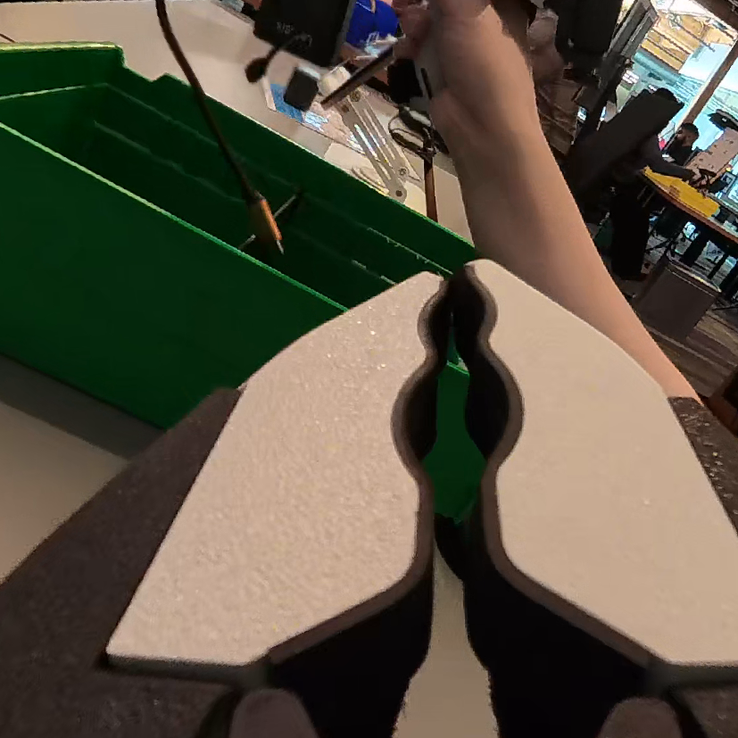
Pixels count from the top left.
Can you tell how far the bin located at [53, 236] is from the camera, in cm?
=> Around 30.6 cm.
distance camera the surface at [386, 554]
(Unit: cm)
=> The surface at [386, 554] sits about 7.5 cm away.
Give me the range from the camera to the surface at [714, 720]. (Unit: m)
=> Depth: 0.058 m.
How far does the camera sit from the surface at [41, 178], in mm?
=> 293 mm, roughly.
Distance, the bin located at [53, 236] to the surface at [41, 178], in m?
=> Estimated: 0.023 m.
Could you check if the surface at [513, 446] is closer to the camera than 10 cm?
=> yep
